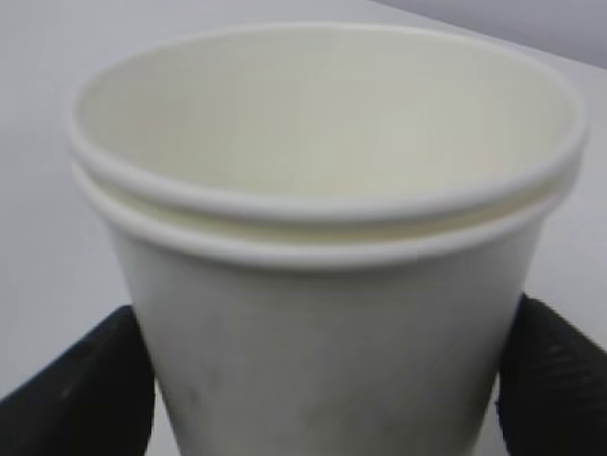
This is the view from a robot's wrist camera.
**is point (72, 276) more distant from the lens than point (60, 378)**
yes

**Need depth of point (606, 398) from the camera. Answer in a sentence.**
From the lens, point (606, 398) is about 85 millimetres away.

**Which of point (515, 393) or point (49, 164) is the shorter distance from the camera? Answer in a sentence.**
Checking point (515, 393) against point (49, 164), the one with less depth is point (515, 393).

